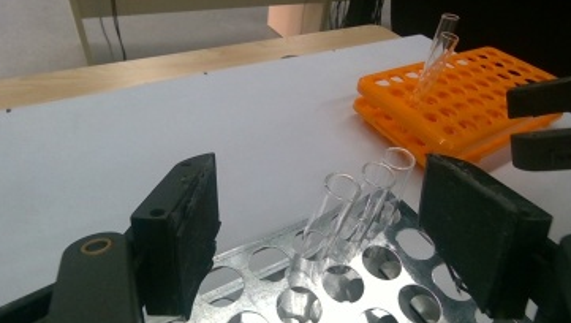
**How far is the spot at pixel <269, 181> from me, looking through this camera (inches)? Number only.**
11.5

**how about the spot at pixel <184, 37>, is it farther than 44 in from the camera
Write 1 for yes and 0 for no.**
1

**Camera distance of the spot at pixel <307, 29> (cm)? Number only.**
183.8

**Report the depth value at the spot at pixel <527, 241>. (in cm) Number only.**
7.0

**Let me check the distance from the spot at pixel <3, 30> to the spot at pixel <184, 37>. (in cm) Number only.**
98.7

